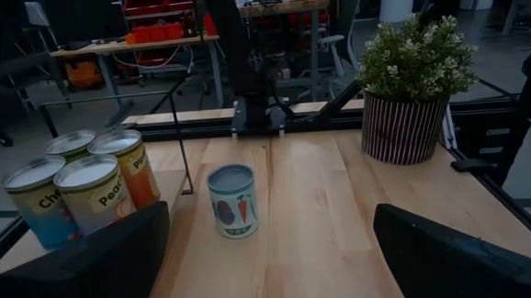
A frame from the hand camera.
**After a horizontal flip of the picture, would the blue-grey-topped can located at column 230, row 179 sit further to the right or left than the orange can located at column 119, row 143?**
left

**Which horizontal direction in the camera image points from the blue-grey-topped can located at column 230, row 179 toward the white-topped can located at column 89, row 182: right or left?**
left

